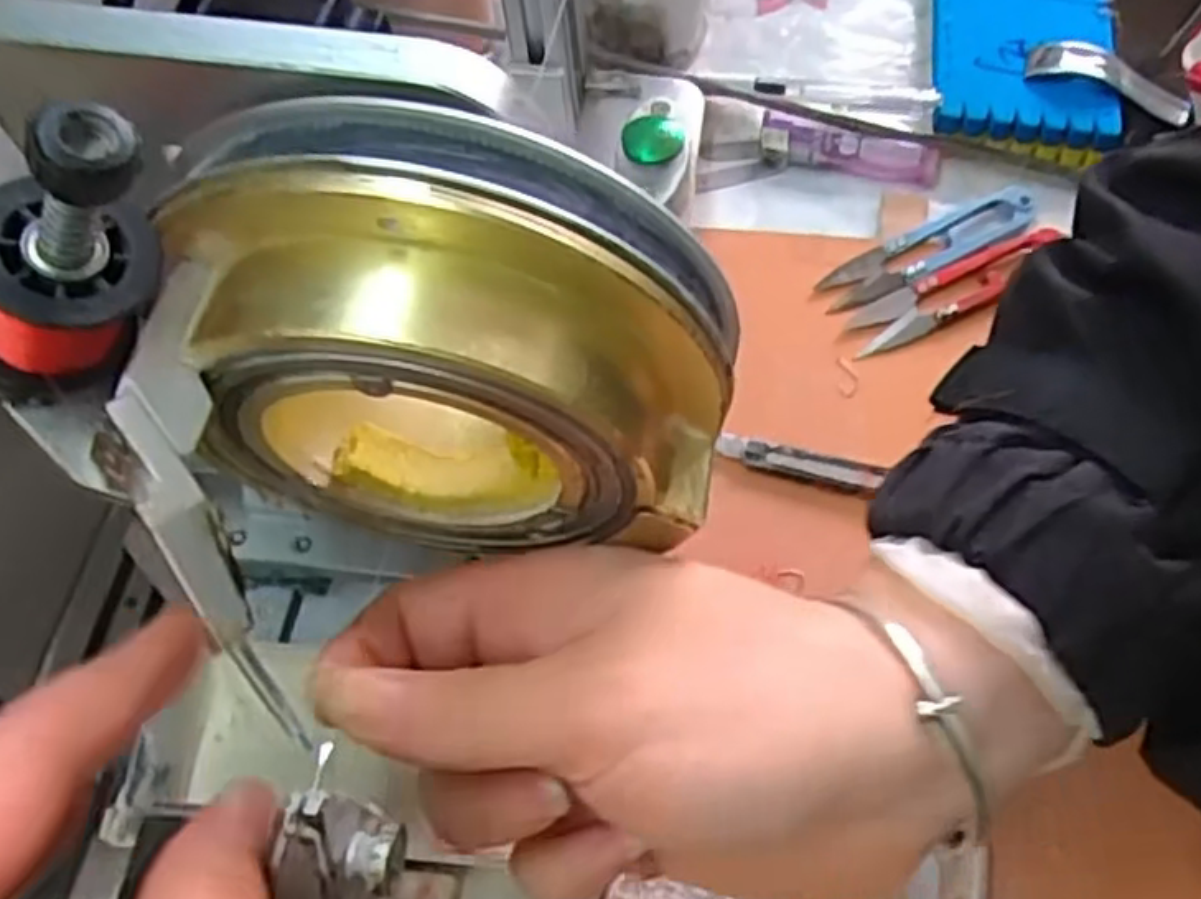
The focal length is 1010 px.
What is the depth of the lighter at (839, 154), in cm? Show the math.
Opposite edges: (759, 133), (939, 172)
Real size ~ 8.0 cm
Apparent size = sqrt((939 - 759)**2 + (172 - 133)**2) = 184 px
Distance = focal length * real size / apparent size = 1010 * 8.0 / 184 = 43.9 cm
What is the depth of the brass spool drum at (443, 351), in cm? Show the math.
Opposite edges: (189, 337), (738, 337)
Real size ~ 10.9 cm
Apparent size = 738 - 189 = 549 px
Distance = focal length * real size / apparent size = 1010 * 10.9 / 549 = 20.1 cm
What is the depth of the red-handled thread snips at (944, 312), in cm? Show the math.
Opposite edges: (846, 331), (1059, 231)
Real size ~ 9.4 cm
Apparent size = sqrt((1059 - 846)**2 + (331 - 231)**2) = 235 px
Distance = focal length * real size / apparent size = 1010 * 9.4 / 235 = 40.4 cm
